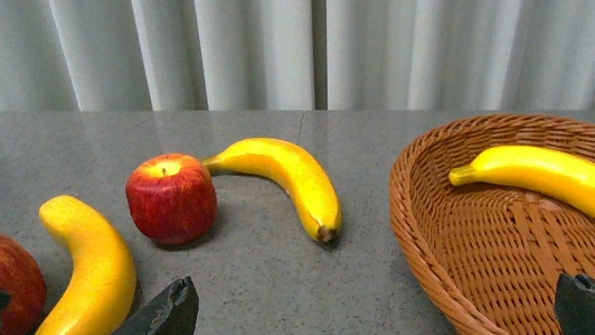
**Along the line the hand is pointing, how far ahead of the fingertips does the brown wicker basket at (487, 249) lie? Use millimeters.**
195

**Where does the brown wicker basket at (487, 249) sit, left or right, with respect to the gripper?**
right

